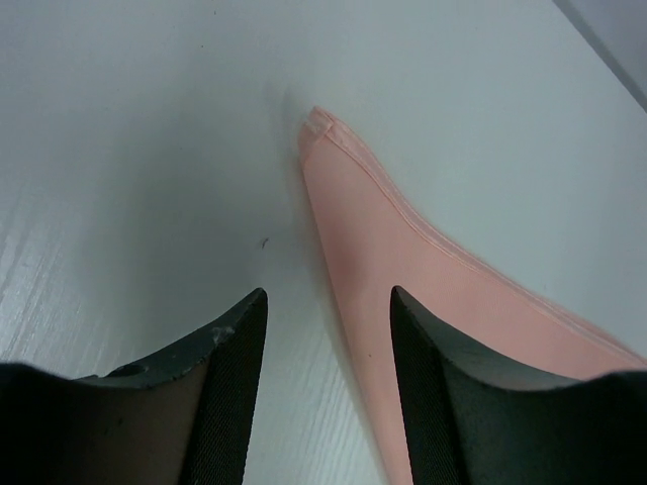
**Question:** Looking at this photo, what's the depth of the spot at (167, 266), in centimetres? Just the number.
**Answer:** 13.8

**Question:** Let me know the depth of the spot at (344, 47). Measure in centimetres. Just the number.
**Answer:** 17.0

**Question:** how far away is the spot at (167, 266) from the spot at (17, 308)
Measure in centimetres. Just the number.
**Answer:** 4.4

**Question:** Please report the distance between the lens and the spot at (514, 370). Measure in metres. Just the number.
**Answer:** 0.074

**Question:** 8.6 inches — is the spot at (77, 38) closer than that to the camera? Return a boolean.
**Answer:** true

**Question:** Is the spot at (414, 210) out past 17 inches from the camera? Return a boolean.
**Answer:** false

